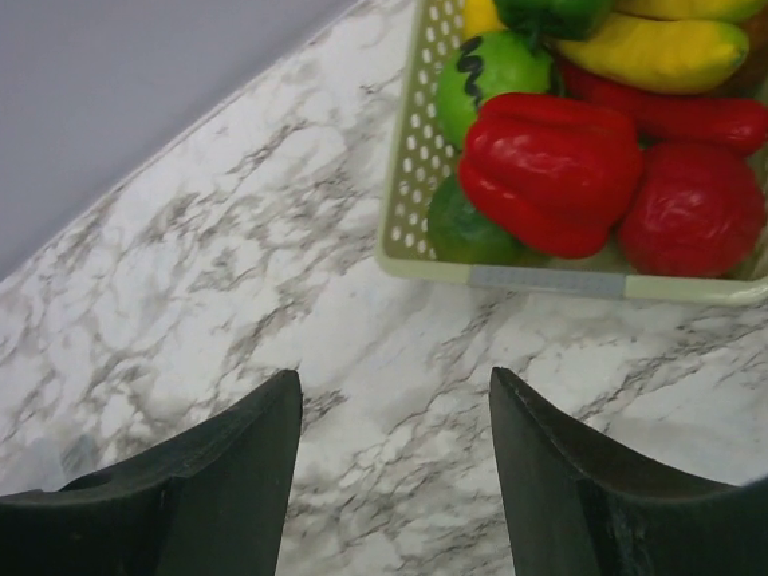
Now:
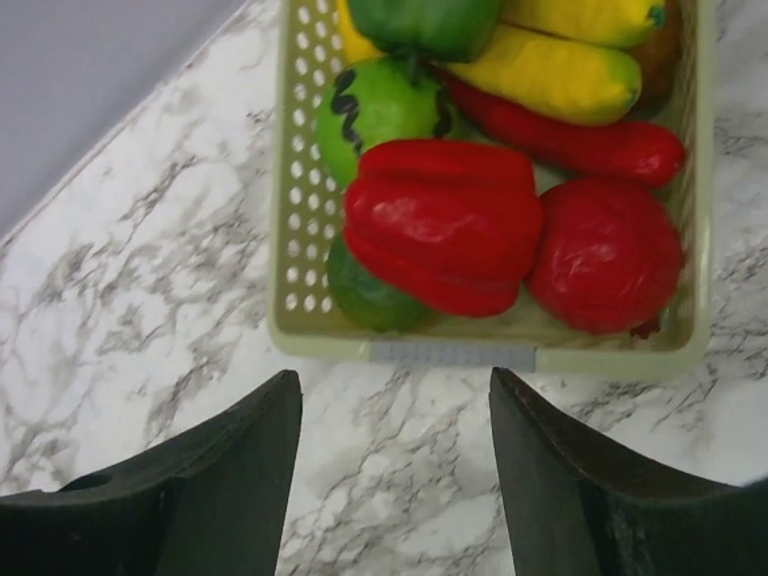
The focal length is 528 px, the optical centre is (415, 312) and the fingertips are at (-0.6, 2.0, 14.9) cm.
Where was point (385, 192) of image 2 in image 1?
[504, 131]
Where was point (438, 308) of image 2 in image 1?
[533, 245]
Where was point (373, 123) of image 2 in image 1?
[494, 81]
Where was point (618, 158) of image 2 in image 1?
[713, 126]
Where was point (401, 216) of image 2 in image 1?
[516, 151]
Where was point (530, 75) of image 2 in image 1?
[639, 50]
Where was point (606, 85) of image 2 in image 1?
[717, 45]
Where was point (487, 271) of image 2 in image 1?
[587, 207]
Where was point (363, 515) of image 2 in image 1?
[425, 451]
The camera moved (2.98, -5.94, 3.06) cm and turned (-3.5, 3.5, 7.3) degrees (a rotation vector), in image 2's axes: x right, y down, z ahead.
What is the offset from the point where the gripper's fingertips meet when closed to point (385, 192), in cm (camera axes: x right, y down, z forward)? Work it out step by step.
Match in image 1: (504, 131)
Lens distortion: small
Without the rotation = (504, 131) rotated by (3.5, -3.5, -7.3) degrees = (447, 88)
Parallax in y = 88 - 192 = -104 px
Pixels from centre = 88 - 312 = -224 px
Depth = (focal length × move down - pixels from centre × move ahead) / parallax = (528 × (-5.94) - (-224) × 3.06) / (-104) = (-3136.32 - (-685.44)) / (-104) = -2450.88 / (-104) = 23.6 cm
Right of the camera = (x - centre x) × depth / focal length = (385 - 415) × 23.6 / 528 = -1.3 cm
Down from the camera = (y - centre y) × depth / focal length = (192 - 312) × 23.6 / 528 = -5.4 cm
Offset = (right, down, depth) - fingertips = (-1.3, -5.4, 23.6) - (-0.6, 2.0, 14.9) = (-0.7, -7.4, 8.7) cm
Between the fingers? no
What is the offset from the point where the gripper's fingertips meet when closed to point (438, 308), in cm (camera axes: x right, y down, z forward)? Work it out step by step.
Match in image 1: (533, 245)
Lens distortion: small
Without the rotation = (533, 245) rotated by (3.5, -3.5, -7.3) degrees = (489, 200)
Parallax in y = 200 - 308 = -108 px
Pixels from centre = 200 - 312 = -112 px
Depth = (focal length × move down - pixels from centre × move ahead) / parallax = (528 × (-5.94) - (-112) × 3.06) / (-108) = (-3136.32 - (-342.72)) / (-108) = -2793.6 / (-108) = 25.9 cm
Right of the camera = (x - centre x) × depth / focal length = (438 - 415) × 25.9 / 528 = 1.1 cm
Down from the camera = (y - centre y) × depth / focal length = (308 - 312) × 25.9 / 528 = -0.2 cm
Offset = (right, down, depth) - fingertips = (1.1, -0.2, 25.9) - (-0.6, 2.0, 14.9) = (1.7, -2.2, 11.0) cm
Between the fingers? no
